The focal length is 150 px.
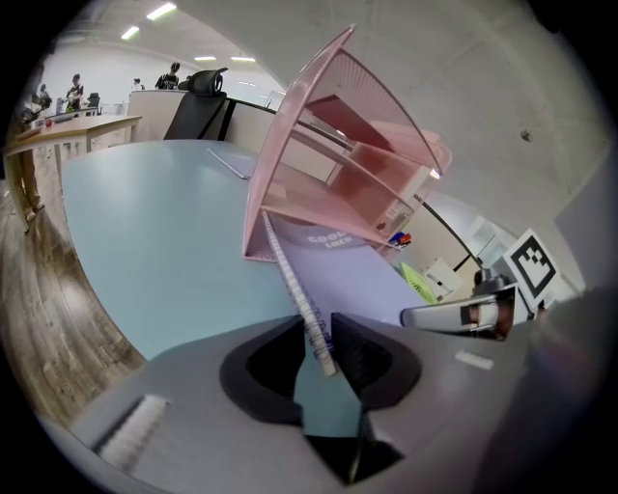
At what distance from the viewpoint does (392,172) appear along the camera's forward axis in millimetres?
275

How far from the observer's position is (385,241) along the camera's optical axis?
25.2 centimetres

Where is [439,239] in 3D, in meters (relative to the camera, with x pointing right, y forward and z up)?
(0.816, 0.745, 0.032)

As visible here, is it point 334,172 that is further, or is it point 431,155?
point 334,172

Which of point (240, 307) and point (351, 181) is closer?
point (240, 307)

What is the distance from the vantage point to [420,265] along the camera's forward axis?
85.1 centimetres

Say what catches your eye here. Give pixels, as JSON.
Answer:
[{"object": "organizer", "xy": [333, 164]}, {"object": "notebook", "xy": [348, 274]}, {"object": "spiral binding", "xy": [300, 294]}]

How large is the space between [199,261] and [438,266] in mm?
990

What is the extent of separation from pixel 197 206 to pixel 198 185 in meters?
0.085

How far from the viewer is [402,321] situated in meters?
0.142

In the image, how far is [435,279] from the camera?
2.293ft

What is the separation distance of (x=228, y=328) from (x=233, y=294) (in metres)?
0.037

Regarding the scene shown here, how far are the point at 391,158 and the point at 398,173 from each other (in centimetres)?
4.4

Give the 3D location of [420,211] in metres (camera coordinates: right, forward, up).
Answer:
(0.619, 0.699, 0.188)

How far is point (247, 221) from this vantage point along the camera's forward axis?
8.19 inches

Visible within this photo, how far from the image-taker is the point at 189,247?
0.151 m

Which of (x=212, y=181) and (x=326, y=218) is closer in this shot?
(x=326, y=218)

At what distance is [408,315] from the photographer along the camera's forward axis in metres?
0.131
